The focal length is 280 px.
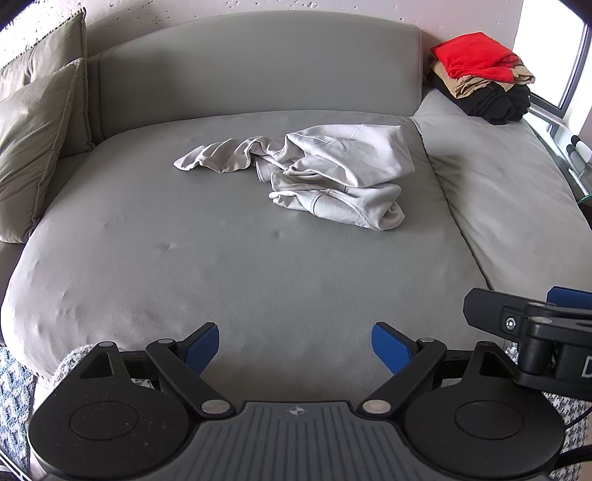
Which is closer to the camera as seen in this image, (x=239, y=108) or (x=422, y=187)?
(x=422, y=187)

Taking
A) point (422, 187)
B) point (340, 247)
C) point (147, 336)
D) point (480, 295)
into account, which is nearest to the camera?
point (480, 295)

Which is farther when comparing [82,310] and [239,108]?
[239,108]

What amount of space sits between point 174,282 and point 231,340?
9.5cm

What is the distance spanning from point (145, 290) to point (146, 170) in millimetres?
261

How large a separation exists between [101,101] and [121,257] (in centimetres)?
57.5

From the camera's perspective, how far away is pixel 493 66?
1.163 ft

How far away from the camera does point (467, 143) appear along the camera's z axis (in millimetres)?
394

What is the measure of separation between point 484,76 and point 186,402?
2.156ft

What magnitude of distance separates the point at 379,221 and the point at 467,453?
0.282 meters

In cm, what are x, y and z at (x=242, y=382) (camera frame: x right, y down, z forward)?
(-4.9, 10.3, 21.4)

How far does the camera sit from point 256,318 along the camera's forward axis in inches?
9.89

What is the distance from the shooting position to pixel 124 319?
24.3 centimetres

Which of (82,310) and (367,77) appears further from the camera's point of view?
(367,77)

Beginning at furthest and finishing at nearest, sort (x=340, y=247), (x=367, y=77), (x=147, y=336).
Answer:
(x=367, y=77), (x=340, y=247), (x=147, y=336)

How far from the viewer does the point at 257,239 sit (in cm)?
30.7

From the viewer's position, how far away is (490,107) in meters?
0.392

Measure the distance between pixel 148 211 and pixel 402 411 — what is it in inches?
15.33

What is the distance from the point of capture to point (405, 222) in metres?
0.324

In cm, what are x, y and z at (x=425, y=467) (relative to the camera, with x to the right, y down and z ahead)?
(2.5, 4.1, 3.8)

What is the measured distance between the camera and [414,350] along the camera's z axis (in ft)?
0.327

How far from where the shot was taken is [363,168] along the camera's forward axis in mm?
313

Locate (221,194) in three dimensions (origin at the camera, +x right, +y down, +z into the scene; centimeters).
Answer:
(-10.8, -9.1, 35.7)
